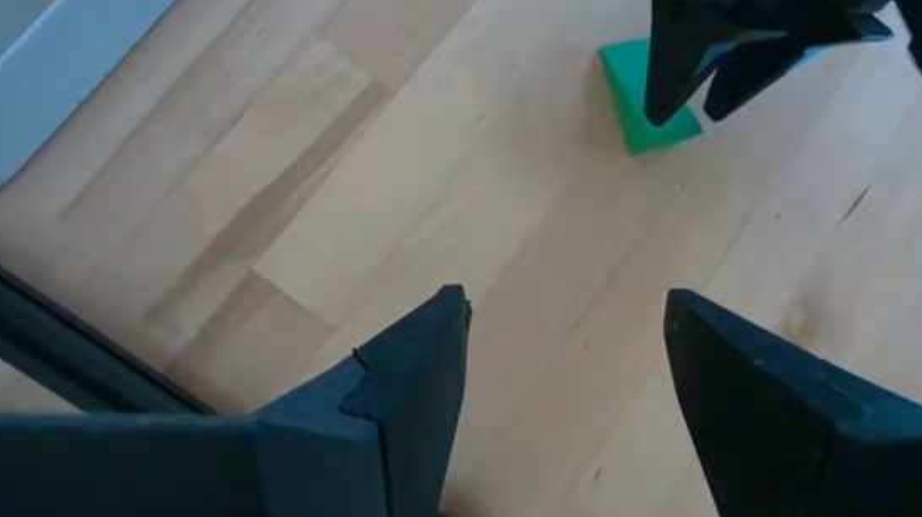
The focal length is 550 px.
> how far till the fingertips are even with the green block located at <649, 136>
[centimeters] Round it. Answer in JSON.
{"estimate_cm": 18}
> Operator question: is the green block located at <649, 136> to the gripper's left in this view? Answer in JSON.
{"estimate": false}
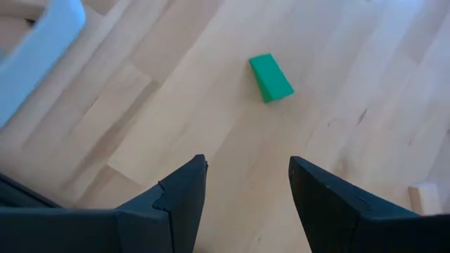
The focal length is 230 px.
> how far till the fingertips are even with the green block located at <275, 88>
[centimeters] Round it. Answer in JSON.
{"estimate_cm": 17}
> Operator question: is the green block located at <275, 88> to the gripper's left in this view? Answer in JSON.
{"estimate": false}
